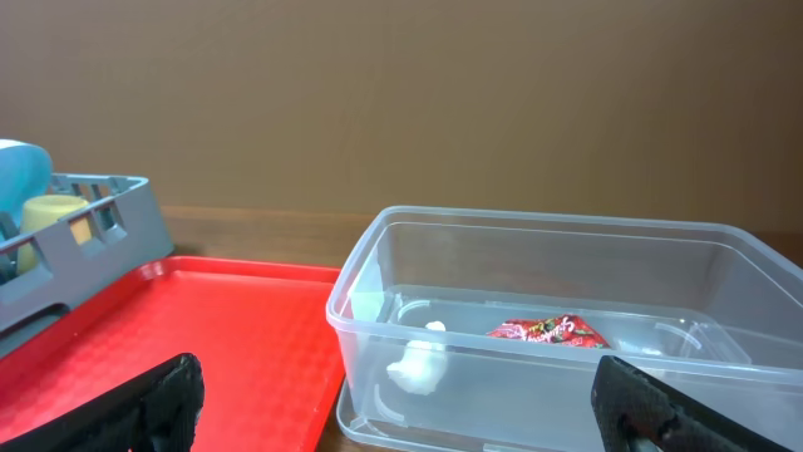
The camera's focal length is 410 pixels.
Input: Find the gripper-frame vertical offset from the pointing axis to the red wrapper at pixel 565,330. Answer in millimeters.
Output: The gripper's vertical error to the red wrapper at pixel 565,330, expressed in its own frame, is 170 millimeters down.
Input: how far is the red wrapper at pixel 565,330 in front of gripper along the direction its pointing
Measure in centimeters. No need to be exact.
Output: The fingertips would draw level with the red wrapper at pixel 565,330 after a forward move of 22 centimeters.
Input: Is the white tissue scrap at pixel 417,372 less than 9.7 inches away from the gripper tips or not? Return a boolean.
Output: true
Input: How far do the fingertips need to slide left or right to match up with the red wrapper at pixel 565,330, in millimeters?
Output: Seen from the wrist camera, the red wrapper at pixel 565,330 is offset from the fingertips by 150 millimeters to the right.
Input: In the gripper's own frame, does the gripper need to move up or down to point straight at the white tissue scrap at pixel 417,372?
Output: To aim directly at the white tissue scrap at pixel 417,372, the end effector must shift, in its own frame, down.
